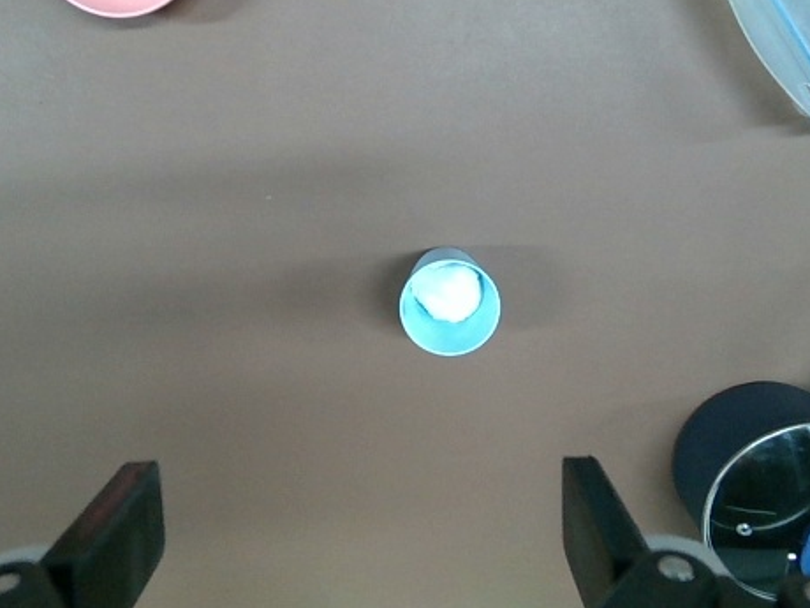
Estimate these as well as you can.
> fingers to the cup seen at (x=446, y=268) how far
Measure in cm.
The gap from the gripper tips to the cup seen at (x=446, y=268) is around 40.7 centimetres.
